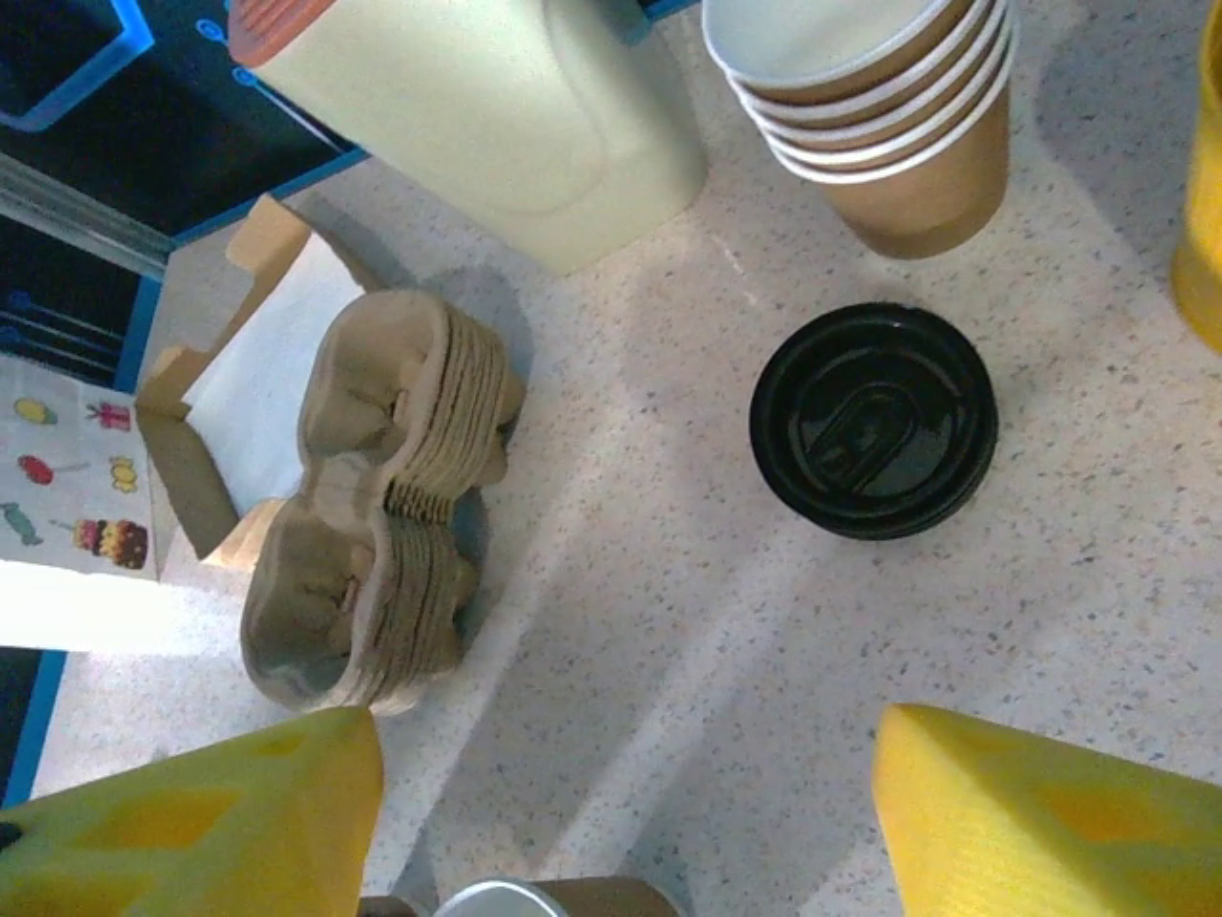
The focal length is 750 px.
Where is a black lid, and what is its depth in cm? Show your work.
Position in the image: (871, 405)
Endpoints: (751, 422), (997, 422)
Size in the image = 997 - 751 = 246 px
Real size ≈ 9.0 cm
Distance = focal length · real size / size in the image = 750 · 9.0 / 246 = 27.4 cm
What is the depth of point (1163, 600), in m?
0.25
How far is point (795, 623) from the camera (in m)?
0.32
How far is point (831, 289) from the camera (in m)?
0.35
